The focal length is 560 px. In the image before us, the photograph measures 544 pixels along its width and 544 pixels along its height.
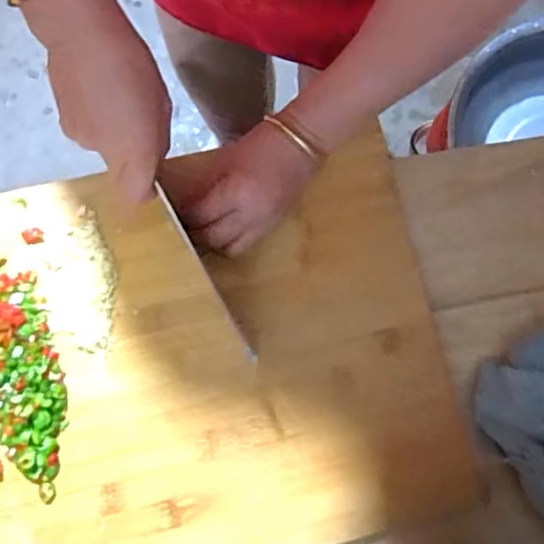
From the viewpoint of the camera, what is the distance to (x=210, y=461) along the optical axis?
45.2 centimetres

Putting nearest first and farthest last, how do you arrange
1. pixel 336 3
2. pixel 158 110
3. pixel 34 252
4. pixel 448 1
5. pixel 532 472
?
pixel 448 1, pixel 158 110, pixel 532 472, pixel 34 252, pixel 336 3

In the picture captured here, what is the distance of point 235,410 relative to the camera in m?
0.452

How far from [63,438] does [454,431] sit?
0.980ft

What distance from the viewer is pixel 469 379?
44.8 cm

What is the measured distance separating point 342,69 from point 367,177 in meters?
0.111

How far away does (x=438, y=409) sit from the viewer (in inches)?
17.37

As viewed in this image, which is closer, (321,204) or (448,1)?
(448,1)

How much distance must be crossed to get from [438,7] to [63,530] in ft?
1.479

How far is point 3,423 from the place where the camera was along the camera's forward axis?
445 millimetres

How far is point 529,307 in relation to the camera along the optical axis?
460mm

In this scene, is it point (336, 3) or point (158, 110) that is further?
point (336, 3)

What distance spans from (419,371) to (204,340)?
171mm

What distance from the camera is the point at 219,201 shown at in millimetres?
402

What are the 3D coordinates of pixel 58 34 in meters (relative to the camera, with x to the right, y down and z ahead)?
(-0.132, -0.151, 0.342)

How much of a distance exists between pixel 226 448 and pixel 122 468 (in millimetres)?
80

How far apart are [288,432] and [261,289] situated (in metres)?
0.111

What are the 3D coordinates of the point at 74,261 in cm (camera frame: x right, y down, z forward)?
(-15.7, -1.4, 46.7)

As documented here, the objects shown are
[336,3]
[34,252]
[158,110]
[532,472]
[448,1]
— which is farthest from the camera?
[336,3]

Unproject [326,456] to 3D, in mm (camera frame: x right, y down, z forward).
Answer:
(45, 136, 446)

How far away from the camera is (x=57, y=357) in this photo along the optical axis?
0.462 metres

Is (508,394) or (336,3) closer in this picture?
(508,394)

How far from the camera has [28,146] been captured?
4.749 feet
